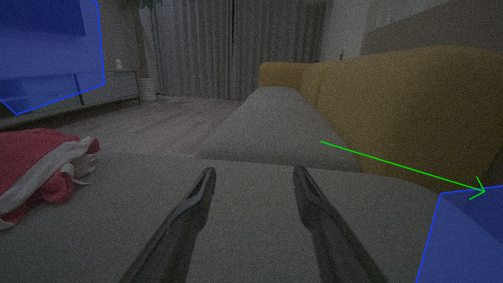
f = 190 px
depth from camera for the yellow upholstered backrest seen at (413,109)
1.6 feet

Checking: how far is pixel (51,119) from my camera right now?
6.6 feet

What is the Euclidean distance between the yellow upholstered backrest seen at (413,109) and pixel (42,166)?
2.6 feet

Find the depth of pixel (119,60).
8.7 feet

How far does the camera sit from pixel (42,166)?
1.0 feet

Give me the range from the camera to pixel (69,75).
6.0 feet

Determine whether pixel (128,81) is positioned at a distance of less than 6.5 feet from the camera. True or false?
False

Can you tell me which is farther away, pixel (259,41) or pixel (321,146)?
Pixel (259,41)

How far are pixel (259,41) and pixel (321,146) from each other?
10.8 feet

